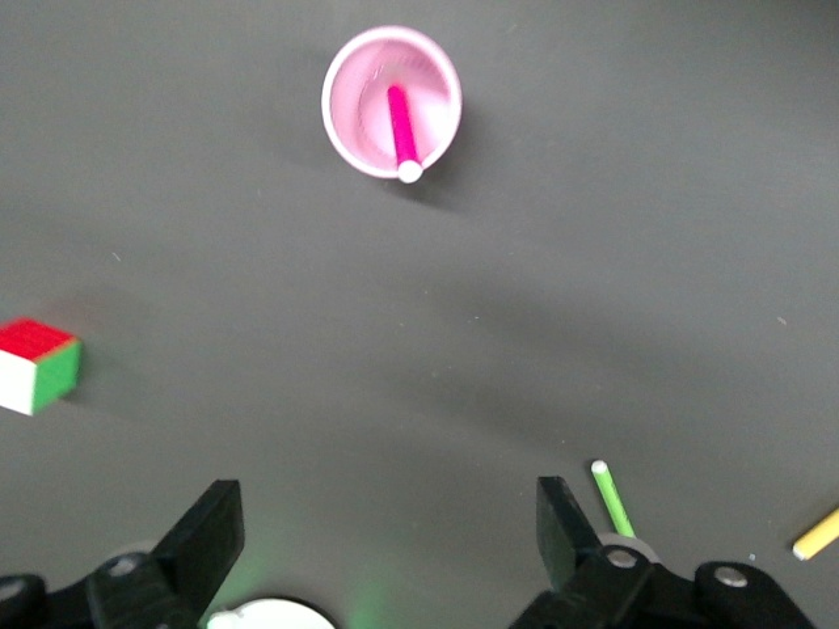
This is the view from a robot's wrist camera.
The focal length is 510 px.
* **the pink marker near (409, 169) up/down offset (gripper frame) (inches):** up 5.7
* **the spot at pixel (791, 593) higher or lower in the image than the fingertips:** lower
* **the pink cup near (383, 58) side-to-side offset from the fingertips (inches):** left 0.7
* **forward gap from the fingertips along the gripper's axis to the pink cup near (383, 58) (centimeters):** 21.0
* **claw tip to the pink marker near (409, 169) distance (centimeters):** 22.9
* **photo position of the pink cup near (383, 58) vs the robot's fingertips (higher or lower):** higher
